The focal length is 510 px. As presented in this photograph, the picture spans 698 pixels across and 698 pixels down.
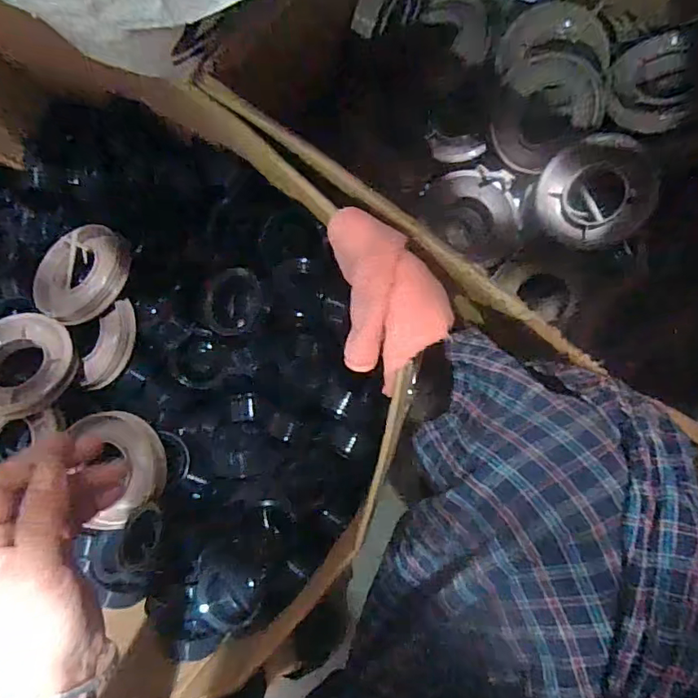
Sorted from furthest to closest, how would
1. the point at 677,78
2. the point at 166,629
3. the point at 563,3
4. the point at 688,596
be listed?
the point at 563,3 → the point at 677,78 → the point at 166,629 → the point at 688,596

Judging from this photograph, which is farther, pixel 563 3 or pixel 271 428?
pixel 563 3

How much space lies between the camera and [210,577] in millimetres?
511

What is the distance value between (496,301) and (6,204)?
644mm

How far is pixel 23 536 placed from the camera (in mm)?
260

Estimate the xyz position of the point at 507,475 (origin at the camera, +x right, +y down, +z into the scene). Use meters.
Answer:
(0.087, 0.071, 0.273)

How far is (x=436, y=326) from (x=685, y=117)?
1.317 ft

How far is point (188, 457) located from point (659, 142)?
613 millimetres

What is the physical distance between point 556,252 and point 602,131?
14.0 centimetres

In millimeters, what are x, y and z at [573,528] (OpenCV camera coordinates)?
(118, 95, 257)

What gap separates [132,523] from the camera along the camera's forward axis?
1.732 feet

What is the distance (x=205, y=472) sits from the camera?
54.8 centimetres

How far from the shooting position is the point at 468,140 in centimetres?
66.1

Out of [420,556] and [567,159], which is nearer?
[420,556]

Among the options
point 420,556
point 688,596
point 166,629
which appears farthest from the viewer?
point 166,629

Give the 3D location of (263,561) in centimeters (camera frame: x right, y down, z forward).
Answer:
(-8.7, 22.2, 51.0)

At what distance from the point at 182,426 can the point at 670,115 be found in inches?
24.48

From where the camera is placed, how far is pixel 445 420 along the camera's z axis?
38.0cm

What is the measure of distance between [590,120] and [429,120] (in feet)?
0.61

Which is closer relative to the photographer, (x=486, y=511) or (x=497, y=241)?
(x=486, y=511)

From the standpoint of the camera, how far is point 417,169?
67.7 cm

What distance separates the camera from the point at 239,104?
0.40 meters

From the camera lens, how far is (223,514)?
532mm
